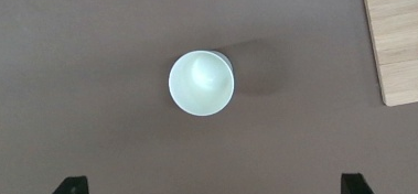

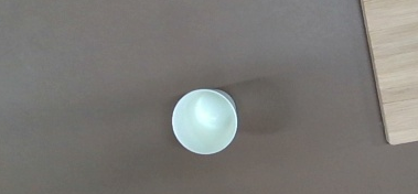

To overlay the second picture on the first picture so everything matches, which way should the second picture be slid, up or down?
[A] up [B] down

A

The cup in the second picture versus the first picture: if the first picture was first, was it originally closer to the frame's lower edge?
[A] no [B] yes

A

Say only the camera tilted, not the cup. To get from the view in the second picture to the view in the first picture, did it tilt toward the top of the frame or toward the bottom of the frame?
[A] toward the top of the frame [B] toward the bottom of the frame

B

